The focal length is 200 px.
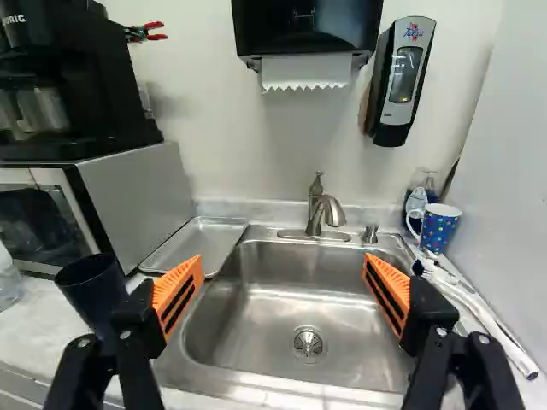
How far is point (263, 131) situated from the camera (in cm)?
65.1

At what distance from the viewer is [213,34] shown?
0.549 m

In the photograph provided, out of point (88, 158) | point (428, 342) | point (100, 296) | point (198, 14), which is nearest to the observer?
point (428, 342)

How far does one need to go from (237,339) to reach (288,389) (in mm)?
299

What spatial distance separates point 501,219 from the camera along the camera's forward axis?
413 mm

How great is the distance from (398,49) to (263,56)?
29.5 cm

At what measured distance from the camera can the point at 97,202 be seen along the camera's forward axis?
39.4 cm

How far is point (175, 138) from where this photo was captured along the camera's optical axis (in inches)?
27.59

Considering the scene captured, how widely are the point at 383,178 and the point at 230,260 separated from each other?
1.795 feet

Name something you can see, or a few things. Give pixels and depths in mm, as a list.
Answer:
- microwave (141,201): 502 mm

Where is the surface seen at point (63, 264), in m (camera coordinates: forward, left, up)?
(0.468, 0.513, -0.120)

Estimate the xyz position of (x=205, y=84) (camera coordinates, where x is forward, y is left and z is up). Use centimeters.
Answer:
(61.2, 22.7, 39.2)

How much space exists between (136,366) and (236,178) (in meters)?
0.685

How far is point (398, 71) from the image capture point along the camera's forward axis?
44.8cm

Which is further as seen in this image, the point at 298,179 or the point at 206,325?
the point at 298,179

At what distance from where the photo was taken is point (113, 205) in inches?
16.80

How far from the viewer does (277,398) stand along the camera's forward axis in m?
0.299

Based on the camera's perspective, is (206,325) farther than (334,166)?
No
